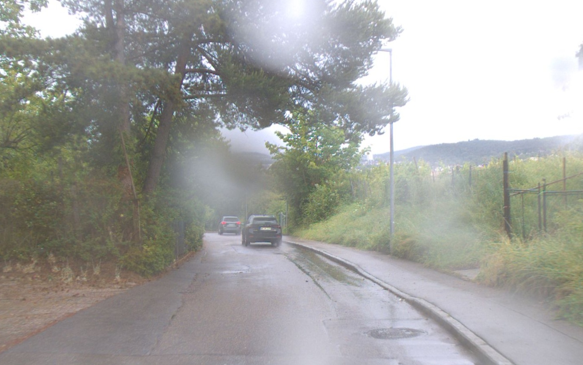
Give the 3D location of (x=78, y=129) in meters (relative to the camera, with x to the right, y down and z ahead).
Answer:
(-4.44, -1.05, 14.81)

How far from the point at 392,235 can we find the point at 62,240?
9.72m

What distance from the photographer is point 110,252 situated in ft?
49.8

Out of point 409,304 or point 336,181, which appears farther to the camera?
point 336,181

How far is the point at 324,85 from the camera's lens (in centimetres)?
1661

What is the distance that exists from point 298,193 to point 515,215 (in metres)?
29.1

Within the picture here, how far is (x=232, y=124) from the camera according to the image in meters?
21.6

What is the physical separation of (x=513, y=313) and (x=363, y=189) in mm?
30770

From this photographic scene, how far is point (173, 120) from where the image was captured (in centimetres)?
1854

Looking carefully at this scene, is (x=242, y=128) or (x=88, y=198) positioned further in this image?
(x=242, y=128)

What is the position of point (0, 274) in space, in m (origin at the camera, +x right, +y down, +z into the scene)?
(-5.94, 1.80, 14.50)

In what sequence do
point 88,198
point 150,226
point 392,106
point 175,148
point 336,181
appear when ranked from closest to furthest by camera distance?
point 88,198
point 150,226
point 392,106
point 175,148
point 336,181

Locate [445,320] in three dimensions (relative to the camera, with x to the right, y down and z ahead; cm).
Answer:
(200, 170, 897)

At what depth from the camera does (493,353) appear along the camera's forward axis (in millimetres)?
6616

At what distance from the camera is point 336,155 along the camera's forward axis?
45.4 metres

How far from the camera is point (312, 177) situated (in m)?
45.9

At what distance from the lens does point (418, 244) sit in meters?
18.8

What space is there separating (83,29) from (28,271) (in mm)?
5522

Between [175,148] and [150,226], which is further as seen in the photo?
[175,148]

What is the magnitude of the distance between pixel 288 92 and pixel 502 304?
1031 cm

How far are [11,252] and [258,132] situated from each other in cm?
822

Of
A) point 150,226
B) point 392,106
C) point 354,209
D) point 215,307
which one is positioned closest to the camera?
point 215,307

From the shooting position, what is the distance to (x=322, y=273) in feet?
59.3
